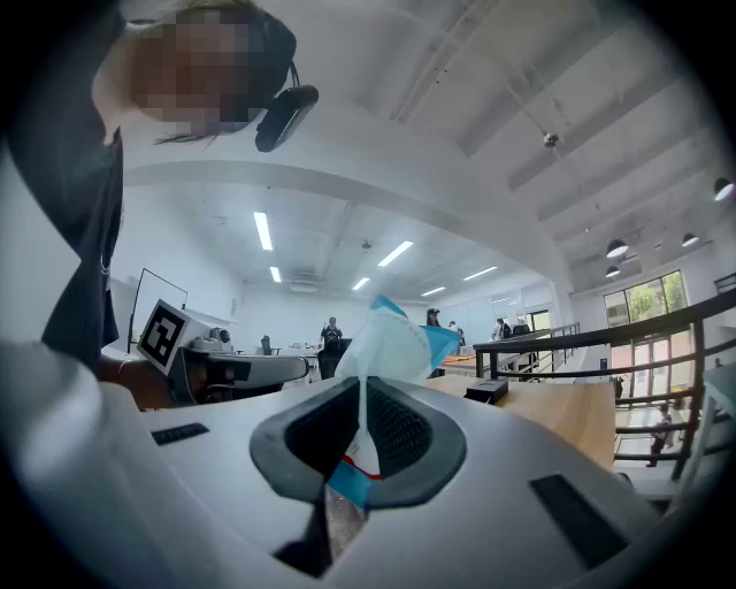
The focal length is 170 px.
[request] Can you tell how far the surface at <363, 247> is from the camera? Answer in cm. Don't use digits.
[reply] three hundred thirty-four centimetres
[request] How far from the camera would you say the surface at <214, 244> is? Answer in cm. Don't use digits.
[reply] three hundred forty-eight centimetres
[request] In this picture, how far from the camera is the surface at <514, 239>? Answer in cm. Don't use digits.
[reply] two hundred three centimetres
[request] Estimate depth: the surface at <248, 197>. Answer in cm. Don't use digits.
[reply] two hundred forty-seven centimetres
